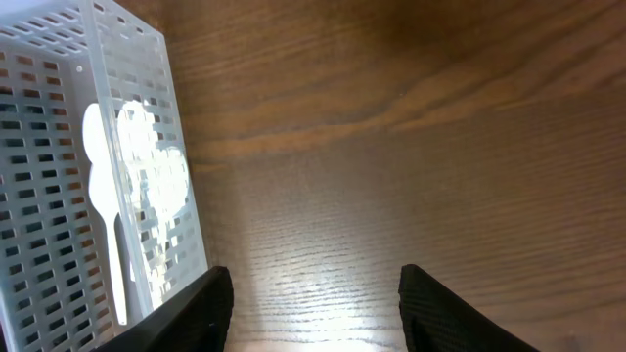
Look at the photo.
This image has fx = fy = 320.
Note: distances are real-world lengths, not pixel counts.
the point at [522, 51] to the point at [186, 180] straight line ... 28.2cm.
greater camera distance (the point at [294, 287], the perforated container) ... The point at [294, 287].
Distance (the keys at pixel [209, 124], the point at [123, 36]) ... Keys not found.
